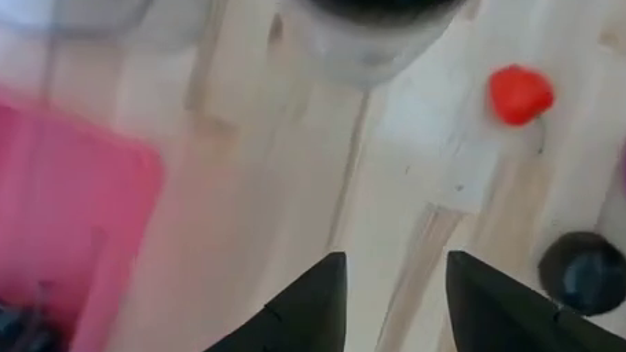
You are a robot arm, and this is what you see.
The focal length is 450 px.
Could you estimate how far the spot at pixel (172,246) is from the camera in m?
0.326
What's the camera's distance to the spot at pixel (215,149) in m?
0.316
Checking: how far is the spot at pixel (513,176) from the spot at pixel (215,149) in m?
0.211
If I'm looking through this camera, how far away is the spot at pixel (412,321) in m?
0.322
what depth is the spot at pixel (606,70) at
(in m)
0.292
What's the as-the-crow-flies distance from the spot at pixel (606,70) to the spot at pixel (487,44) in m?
0.087
